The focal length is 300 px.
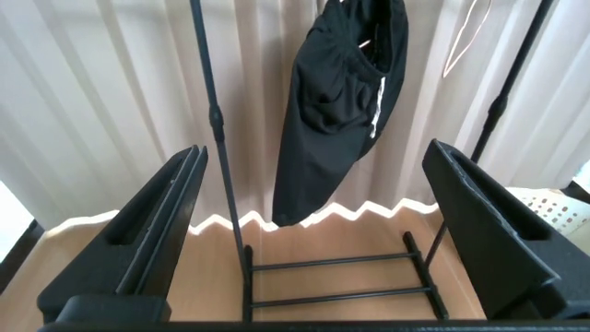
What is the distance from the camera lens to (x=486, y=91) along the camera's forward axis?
47.35 inches

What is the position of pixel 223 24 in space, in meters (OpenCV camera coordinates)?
(-0.222, -0.456, 0.972)

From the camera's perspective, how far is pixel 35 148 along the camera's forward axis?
124.2 cm

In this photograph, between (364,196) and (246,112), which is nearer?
(246,112)

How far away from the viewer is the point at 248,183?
142.0 cm

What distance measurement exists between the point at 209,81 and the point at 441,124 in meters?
1.032

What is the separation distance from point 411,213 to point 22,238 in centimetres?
192.5

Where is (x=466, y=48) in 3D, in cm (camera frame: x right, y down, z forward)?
(63.2, -42.7, 109.1)

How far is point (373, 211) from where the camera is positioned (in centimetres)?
160.5

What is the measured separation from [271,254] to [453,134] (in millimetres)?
981

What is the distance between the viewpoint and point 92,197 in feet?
4.766

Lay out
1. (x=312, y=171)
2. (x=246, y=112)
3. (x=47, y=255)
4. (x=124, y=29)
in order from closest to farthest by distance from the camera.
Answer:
1. (x=312, y=171)
2. (x=124, y=29)
3. (x=246, y=112)
4. (x=47, y=255)

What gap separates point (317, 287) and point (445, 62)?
1.034 metres

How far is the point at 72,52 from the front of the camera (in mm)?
1002

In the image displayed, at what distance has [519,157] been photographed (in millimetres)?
1452

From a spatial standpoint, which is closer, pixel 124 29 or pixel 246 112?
pixel 124 29

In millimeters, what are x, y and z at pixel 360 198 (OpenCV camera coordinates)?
(350, 168, 1545)

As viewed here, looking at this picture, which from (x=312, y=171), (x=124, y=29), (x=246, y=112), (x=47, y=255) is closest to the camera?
(x=312, y=171)

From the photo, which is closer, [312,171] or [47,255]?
[312,171]

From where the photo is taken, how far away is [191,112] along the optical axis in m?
1.182

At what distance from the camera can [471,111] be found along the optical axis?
1.244 metres

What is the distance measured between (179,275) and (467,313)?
47.88 inches

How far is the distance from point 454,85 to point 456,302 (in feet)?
2.884
